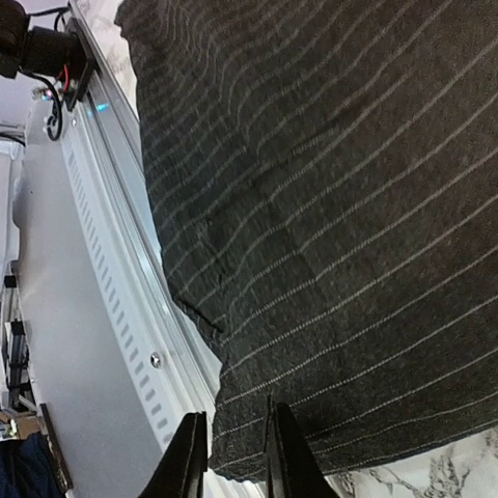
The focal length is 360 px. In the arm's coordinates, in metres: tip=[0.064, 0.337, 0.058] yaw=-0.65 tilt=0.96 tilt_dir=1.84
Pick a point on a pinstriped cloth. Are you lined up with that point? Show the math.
Pinstriped cloth: at (353, 156)
Spot straight below the gripper: (312, 390)
Offset right in the image ≈ 0.021 m
Offset up in the image ≈ 0.081 m
Image right, in the arm's axes = (cos(yaw), sin(yaw)) = (cos(-0.65), sin(-0.65)) = (0.796, -0.605)
Image up, in the arm's axes = (-sin(yaw), cos(yaw)) = (0.605, 0.796)
Move = offset right · image right + offset up · image up = 0.021 · (0.796, -0.605) + 0.081 · (0.605, 0.796) = (0.066, 0.052) m
Target = tip + move = (0.064, 0.337) + (0.066, 0.052) = (0.130, 0.389) m
Distance to move = √(0.066² + 0.052²) = 0.084 m
Lined up (within 0.02 m)? 0.084 ≥ 0.02, so no
